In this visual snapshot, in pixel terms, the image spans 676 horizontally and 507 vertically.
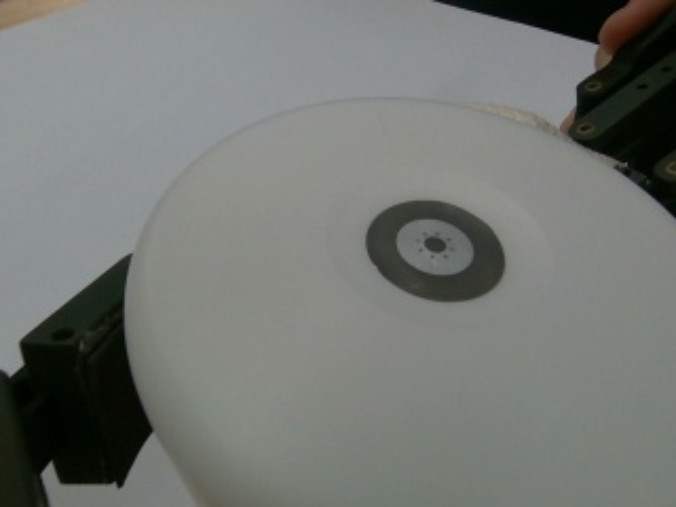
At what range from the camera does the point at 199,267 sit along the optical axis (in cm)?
6.4

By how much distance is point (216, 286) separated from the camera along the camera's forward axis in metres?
0.06

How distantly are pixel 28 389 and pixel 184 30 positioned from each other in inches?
14.17

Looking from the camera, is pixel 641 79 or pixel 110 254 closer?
pixel 641 79

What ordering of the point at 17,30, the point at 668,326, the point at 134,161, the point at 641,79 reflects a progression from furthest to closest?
the point at 17,30 > the point at 134,161 > the point at 641,79 > the point at 668,326

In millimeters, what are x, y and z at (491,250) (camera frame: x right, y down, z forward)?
(23, 0, 67)

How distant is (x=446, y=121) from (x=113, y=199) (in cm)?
20.3

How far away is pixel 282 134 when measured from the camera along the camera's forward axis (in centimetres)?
8.3

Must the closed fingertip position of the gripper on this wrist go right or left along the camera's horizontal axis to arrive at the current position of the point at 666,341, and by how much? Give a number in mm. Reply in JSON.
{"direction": "right", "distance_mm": 29}

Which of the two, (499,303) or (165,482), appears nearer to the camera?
(499,303)

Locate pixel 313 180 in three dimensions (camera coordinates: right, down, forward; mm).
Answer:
(-4, -12, 76)

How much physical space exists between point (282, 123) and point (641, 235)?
0.210 ft

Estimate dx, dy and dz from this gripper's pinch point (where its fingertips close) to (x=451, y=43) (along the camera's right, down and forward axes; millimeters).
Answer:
(83, -181, 274)

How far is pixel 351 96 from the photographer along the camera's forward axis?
32.0 centimetres

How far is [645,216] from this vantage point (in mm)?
73

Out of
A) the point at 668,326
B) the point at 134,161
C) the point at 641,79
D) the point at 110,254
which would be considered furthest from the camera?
the point at 134,161

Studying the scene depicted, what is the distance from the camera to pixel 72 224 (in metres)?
0.23

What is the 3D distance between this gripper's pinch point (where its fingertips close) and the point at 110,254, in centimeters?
15.7

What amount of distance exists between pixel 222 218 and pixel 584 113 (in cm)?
13.5

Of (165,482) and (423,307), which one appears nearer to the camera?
(423,307)

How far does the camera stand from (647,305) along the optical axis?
0.202 feet

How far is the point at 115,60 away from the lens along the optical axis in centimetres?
32.7

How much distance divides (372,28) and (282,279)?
1.263 feet

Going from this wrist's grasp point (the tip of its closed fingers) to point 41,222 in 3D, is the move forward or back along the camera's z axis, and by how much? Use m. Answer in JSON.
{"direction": "forward", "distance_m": 0.113}

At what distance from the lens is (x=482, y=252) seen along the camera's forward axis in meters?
0.07

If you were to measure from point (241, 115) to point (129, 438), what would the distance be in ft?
0.82

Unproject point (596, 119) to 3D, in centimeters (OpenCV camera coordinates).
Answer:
(8.0, -4.1, 13.8)
